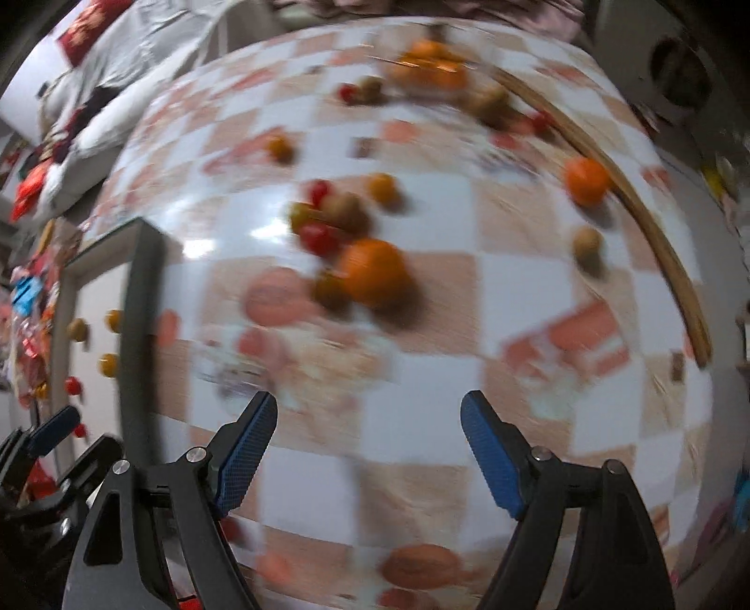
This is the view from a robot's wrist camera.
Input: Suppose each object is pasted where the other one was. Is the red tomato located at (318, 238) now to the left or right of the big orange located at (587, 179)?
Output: right
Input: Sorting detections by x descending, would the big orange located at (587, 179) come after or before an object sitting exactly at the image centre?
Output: before
